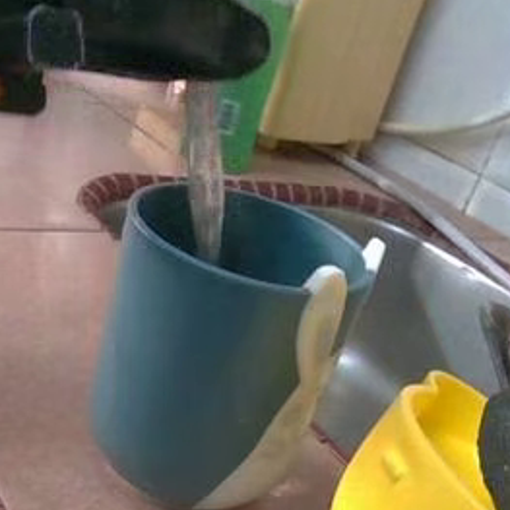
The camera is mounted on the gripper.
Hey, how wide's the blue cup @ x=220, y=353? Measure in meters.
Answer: 0.074
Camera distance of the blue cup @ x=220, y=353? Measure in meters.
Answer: 0.233
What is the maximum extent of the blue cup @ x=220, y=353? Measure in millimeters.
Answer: 116
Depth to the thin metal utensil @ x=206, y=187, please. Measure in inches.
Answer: 10.5
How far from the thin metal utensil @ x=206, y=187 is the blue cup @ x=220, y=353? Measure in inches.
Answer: 2.6
